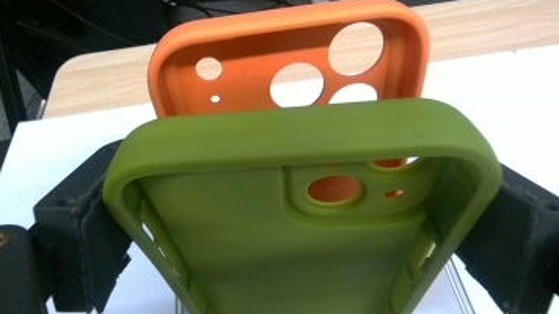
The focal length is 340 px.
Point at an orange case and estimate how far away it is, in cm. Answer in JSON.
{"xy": [263, 41], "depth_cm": 7.7}
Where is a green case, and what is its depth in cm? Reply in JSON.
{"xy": [289, 231], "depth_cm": 8.6}
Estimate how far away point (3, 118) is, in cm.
114.3
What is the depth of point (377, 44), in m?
0.315
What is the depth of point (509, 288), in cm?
7.0
